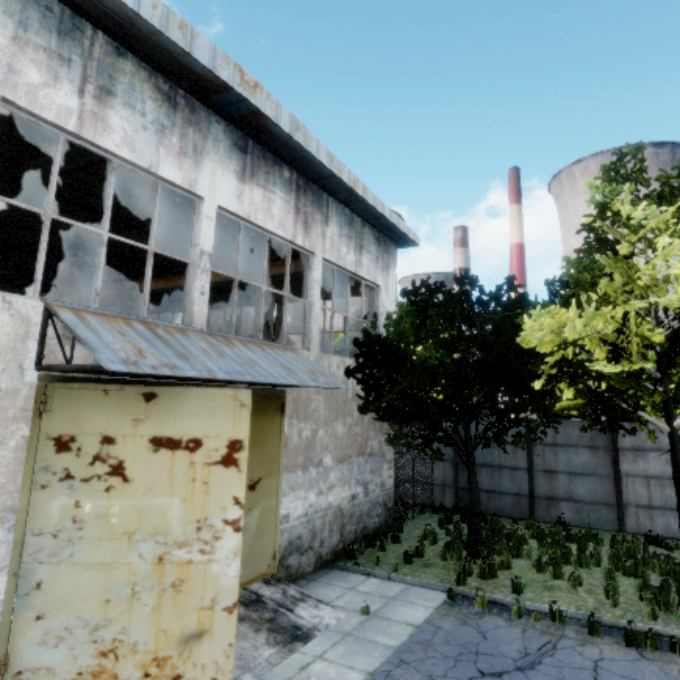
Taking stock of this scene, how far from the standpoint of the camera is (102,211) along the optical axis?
53.5 ft

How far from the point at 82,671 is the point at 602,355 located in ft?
34.9

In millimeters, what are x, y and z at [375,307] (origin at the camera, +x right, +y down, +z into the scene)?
(1218, -1196, 16794)

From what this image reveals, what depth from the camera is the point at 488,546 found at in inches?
581

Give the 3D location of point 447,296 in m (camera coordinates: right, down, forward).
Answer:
(2.92, -1.25, 13.38)

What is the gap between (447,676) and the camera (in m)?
8.22

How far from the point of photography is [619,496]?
17.6 meters

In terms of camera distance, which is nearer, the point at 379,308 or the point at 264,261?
the point at 264,261

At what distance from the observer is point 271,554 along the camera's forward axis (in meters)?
11.4

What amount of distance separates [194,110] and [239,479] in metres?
7.04

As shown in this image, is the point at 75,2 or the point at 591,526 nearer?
the point at 75,2

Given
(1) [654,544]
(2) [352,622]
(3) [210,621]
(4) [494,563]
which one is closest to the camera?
(3) [210,621]

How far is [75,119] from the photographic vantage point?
7.47m

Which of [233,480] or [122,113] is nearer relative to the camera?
[233,480]

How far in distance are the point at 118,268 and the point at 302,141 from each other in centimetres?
1512

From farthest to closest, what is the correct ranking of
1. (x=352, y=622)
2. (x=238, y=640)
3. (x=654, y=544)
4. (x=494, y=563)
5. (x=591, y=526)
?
(x=591, y=526) → (x=654, y=544) → (x=494, y=563) → (x=352, y=622) → (x=238, y=640)

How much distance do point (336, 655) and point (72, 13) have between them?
36.5 feet

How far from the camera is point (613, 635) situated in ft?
31.9

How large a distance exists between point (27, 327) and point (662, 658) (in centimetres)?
1139

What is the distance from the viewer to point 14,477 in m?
6.80

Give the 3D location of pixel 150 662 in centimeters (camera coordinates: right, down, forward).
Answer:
(-242, 408, 686)

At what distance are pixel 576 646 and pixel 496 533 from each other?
684cm

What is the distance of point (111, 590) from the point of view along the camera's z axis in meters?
6.91
